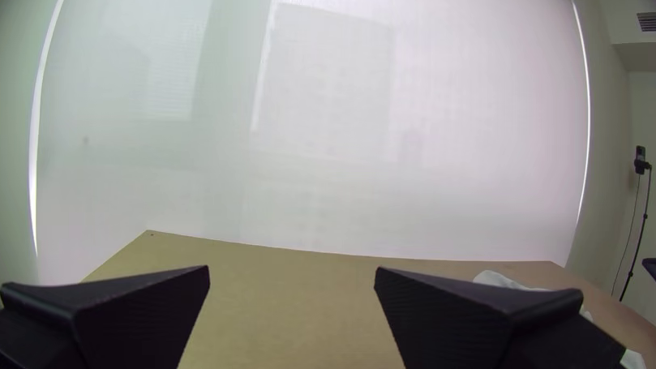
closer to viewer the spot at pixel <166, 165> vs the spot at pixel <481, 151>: The spot at pixel <166, 165>
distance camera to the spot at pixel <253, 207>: 550 mm
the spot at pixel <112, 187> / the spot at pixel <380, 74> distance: 639 mm
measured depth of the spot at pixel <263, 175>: 548 mm
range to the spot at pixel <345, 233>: 595 mm
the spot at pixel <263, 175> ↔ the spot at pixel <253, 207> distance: 67 mm
